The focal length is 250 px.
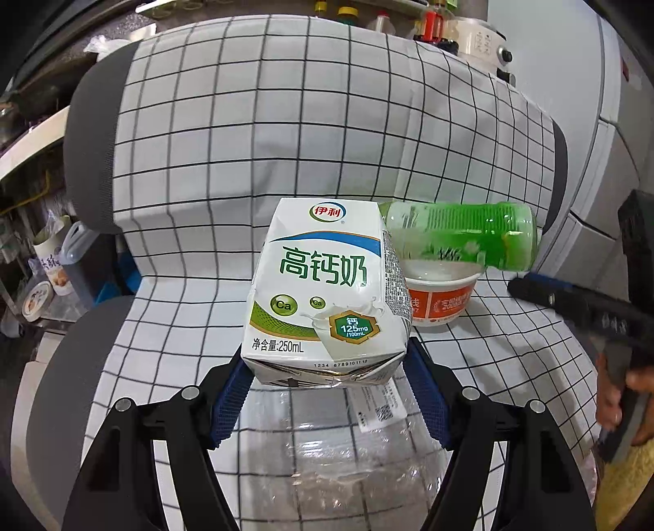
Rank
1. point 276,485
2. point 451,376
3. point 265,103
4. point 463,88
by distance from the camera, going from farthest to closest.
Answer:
point 463,88
point 265,103
point 276,485
point 451,376

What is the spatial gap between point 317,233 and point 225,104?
192 mm

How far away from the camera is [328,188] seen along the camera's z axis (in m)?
0.264

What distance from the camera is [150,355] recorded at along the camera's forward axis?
21.1cm

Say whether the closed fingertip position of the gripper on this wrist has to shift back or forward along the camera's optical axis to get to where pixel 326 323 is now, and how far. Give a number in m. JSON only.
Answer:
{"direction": "back", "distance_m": 0.027}

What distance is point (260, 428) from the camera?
0.174 m

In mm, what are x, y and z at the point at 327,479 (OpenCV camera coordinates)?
(-1, 149, 143)

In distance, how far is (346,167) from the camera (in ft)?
0.837

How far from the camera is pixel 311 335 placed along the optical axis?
3.93 inches

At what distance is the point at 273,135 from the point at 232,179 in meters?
0.060

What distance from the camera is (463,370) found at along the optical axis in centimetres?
23.0

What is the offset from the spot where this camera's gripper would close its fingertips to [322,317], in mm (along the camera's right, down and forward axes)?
(-3, -18, -25)

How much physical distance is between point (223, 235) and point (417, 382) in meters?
0.256

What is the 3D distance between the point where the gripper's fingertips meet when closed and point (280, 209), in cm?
8.2

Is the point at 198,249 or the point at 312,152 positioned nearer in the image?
the point at 312,152

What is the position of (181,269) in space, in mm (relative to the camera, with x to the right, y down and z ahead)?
(-194, -12, 290)

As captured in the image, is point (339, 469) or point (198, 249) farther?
point (198, 249)

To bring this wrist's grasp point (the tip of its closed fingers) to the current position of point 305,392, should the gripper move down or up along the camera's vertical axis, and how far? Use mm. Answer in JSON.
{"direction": "down", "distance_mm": 65}

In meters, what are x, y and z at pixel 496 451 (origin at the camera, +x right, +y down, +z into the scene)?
(0.156, 0.163, 0.154)

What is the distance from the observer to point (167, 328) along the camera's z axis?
0.243 metres

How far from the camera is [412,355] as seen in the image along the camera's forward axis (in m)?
0.099

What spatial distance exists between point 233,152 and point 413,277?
21.6cm

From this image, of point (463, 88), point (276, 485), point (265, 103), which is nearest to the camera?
point (276, 485)

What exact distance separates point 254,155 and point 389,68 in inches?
7.30

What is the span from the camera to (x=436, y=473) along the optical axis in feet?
0.464

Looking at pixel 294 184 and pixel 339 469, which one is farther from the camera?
pixel 294 184

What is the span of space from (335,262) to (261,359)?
59 millimetres
